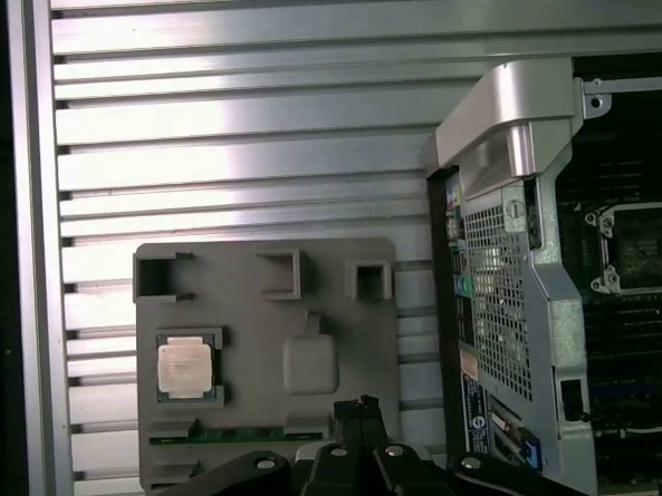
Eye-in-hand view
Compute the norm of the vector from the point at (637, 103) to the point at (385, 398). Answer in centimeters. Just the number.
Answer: 27.4
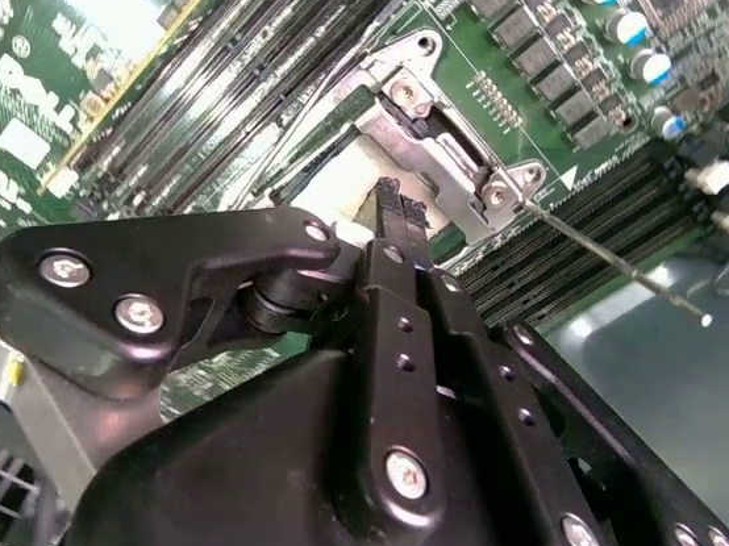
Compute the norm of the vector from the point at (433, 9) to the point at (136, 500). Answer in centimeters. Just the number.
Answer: 14.1
